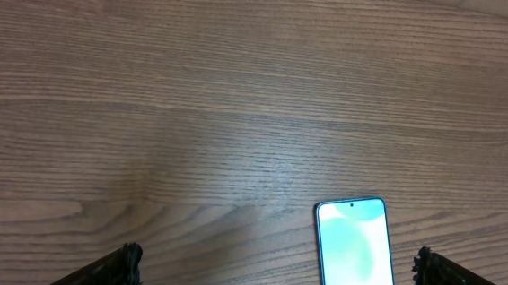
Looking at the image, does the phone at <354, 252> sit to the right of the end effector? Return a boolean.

true

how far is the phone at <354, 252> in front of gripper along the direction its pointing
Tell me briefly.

Something like 14.7 centimetres.

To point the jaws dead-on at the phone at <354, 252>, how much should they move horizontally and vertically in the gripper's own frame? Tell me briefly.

The gripper should go 7.3 centimetres right and 13.4 centimetres down.

